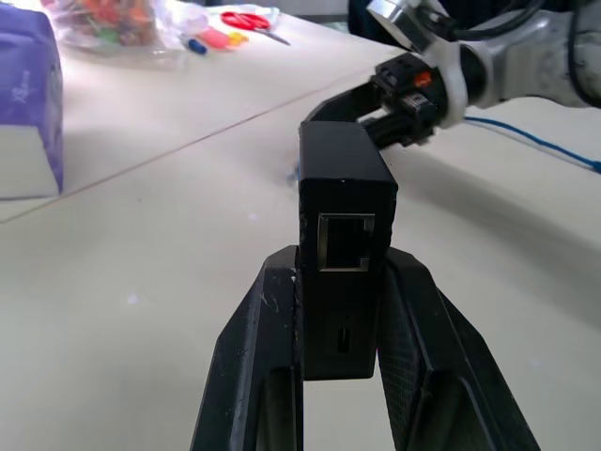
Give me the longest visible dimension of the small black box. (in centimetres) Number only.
7.0
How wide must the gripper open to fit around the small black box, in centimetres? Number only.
1.9
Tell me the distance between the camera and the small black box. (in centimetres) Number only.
8.0
